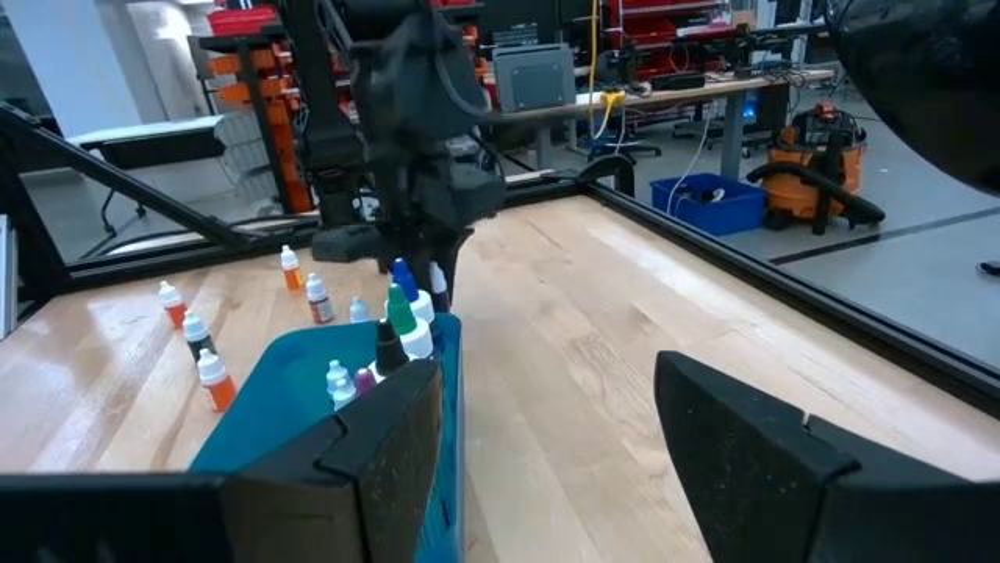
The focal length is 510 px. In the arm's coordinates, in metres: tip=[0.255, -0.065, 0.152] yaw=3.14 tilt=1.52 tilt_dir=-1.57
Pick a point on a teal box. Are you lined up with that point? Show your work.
Teal box: at (283, 404)
Where the gripper would land if it went straight down: below the image
Gap right in the image ≈ -0.163 m
Gap up in the image ≈ 0.170 m
Image right, in the arm's axes = (cos(yaw), sin(yaw)) = (cos(3.14), sin(3.14)) = (-1.000, 0.002)
Image up, in the arm's axes = (-sin(yaw), cos(yaw)) = (-0.002, -1.000)
Move = gap right × image right + gap up × image up = -0.163 × (-1.000, 0.002) + 0.170 × (-0.002, -1.000) = (0.163, -0.170) m
Target = tip + move = (0.255, -0.065) + (0.163, -0.170) = (0.418, -0.235) m
Length of the move = √(0.163² + (-0.170)²) = 0.236 m
Lined up (within 0.02 m)? 0.236 ≥ 0.02, so no
